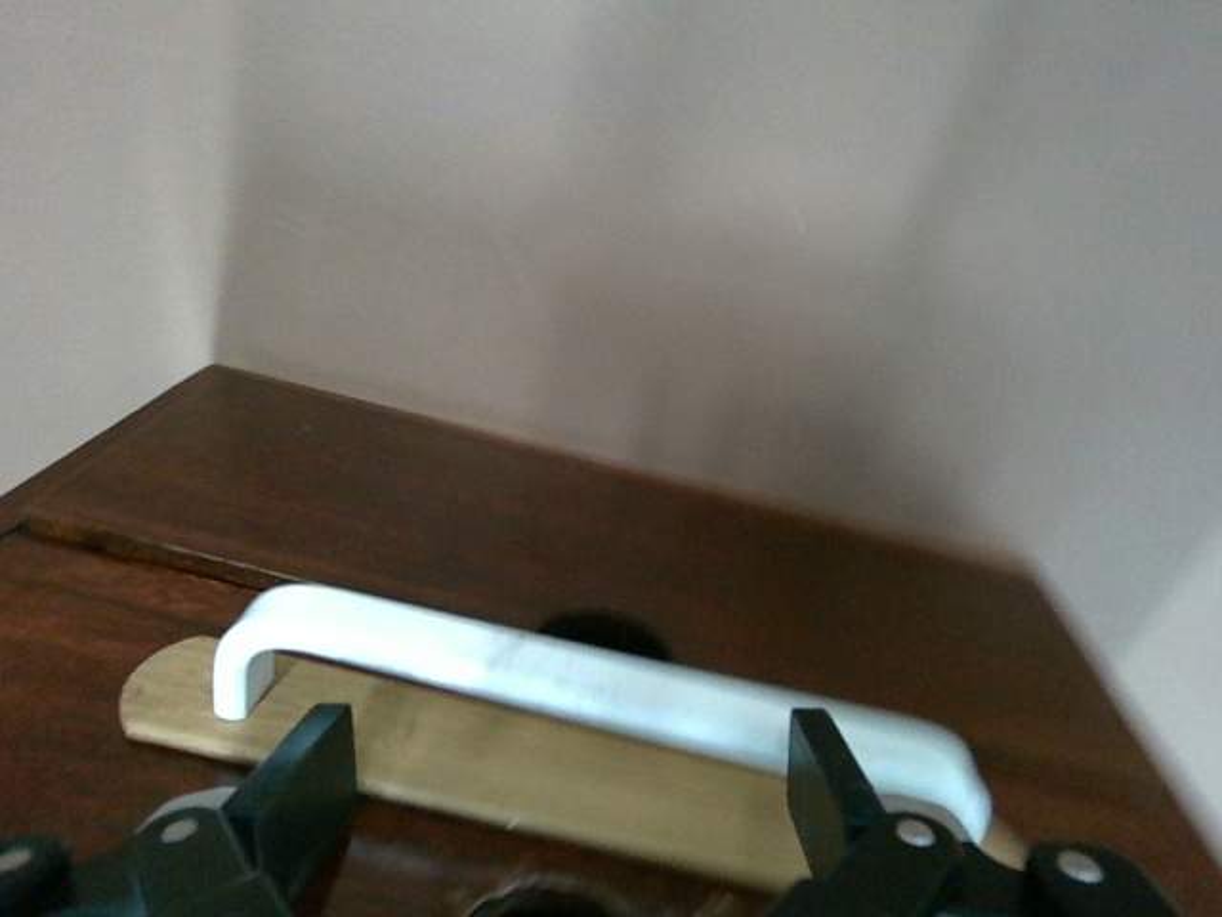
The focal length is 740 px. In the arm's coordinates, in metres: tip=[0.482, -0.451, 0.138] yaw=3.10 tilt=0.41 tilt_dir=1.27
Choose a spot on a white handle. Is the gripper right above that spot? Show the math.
White handle: pixel (669, 705)
Going straight down, the gripper lands at: (630, 452)
Gap right in the picture ≈ 0.021 m
Gap up in the picture ≈ 0.015 m (measured parallel to the ground, though from here the point appears below the landing spot)
Picture right, in the arm's axes = (cos(yaw), sin(yaw)) = (cos(3.10), sin(3.10)) = (-0.999, 0.042)
Picture up, in the arm's axes = (-sin(yaw), cos(yaw)) = (-0.042, -0.999)
Move = gap right · picture right + gap up · picture up = 0.021 · (-0.999, 0.042) + 0.015 · (-0.042, -0.999) = (-0.022, -0.014) m
Goal = tip + move = (0.482, -0.451) + (-0.022, -0.014) = (0.460, -0.465) m
Length of the move = √((-0.022)² + (-0.014)²) = 0.026 m
Lined up (within 0.02 m)? 0.026 ≥ 0.02, so no
